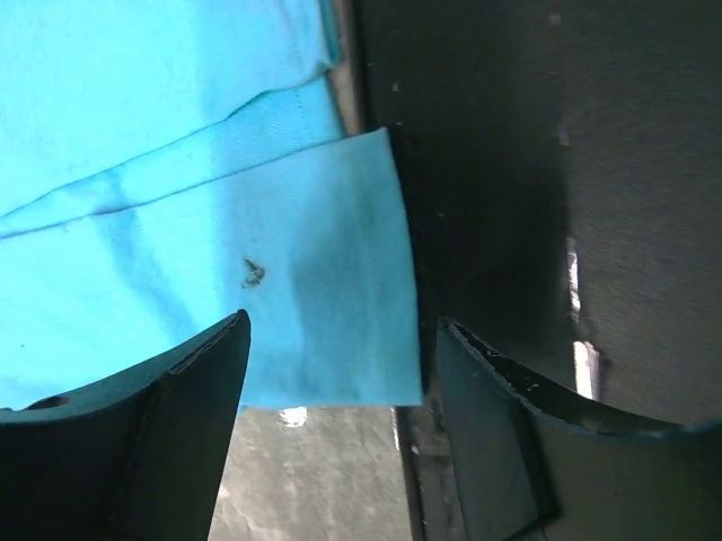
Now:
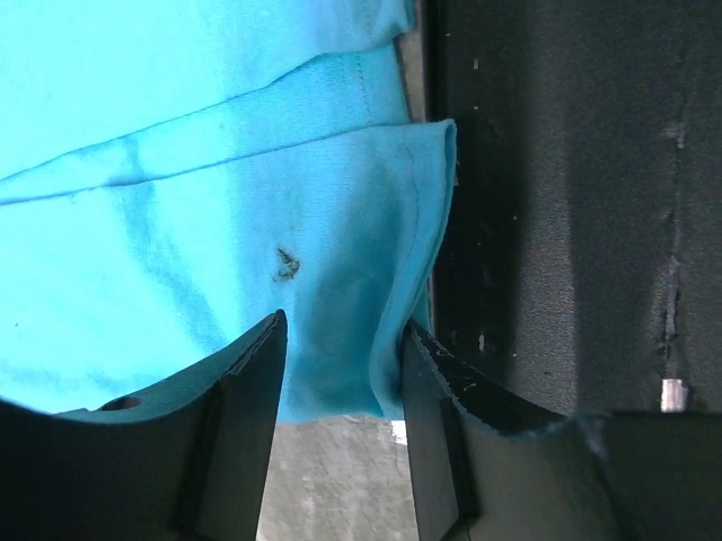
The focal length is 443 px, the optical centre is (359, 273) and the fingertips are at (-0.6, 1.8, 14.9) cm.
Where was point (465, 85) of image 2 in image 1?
[389, 104]
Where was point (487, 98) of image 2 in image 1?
[408, 114]
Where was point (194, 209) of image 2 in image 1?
[170, 229]
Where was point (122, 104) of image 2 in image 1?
[103, 142]
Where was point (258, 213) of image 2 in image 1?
[225, 229]
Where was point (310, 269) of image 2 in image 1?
[276, 275]
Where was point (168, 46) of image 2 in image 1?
[139, 91]
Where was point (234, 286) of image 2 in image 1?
[208, 295]
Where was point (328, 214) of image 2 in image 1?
[287, 224]
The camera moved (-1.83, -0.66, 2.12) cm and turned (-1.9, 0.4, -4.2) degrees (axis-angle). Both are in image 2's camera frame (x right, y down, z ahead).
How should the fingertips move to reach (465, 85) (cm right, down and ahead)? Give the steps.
In image 1: (389, 104)
Lens distortion: small
Without the rotation = (389, 104) rotated by (1.9, -0.4, 4.2) degrees = (399, 90)
Disparity in x = 399 − 465 = -66 px
Pixels from centre = 399 − 359 = 40 px
Depth = (focal length × move right − pixels from centre × move ahead) ÷ disparity = (443 × (-1.83) − 40 × 2.12) ÷ (-66) = (-810.69 − 84.8) ÷ (-66) = -895.49 ÷ (-66) = 13.6 cm
Right of the camera = (x − centre x) × depth ÷ focal length = (465 − 359) × 13.6 ÷ 443 = 3.3 cm
Down from the camera = (y − centre y) × depth ÷ focal length = (85 − 273) × 13.6 ÷ 443 = -5.8 cm
From the fingertips = (right, down, depth) − fingertips = (3.3, -5.8, 13.6) − (-0.6, 1.8, 14.9) = (3.9, -7.6, -1.3) cm
If I closed now, would that point be between the fingertips? no
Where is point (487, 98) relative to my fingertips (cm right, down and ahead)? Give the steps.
In image 1: (408, 114)
Lens distortion: small
Without the rotation = (408, 114) rotated by (1.9, -0.4, 4.2) degrees = (418, 101)
Disparity in x = 418 − 487 = -69 px
Pixels from centre = 418 − 359 = 59 px
Depth = (focal length × move right − pixels from centre × move ahead) ÷ disparity = (443 × (-1.83) − 59 × 2.12) ÷ (-69) = (-810.69 − 125.08) ÷ (-69) = -935.77 ÷ (-69) = 13.6 cm
Right of the camera = (x − centre x) × depth ÷ focal length = (487 − 359) × 13.6 ÷ 443 = 3.9 cm
Down from the camera = (y − centre y) × depth ÷ focal length = (98 − 273) × 13.6 ÷ 443 = -5.4 cm
From the fingertips = (right, down, depth) − fingertips = (3.9, -5.4, 13.6) − (-0.6, 1.8, 14.9) = (4.5, -7.2, -1.3) cm
If I closed now, would that point be between the fingertips? no
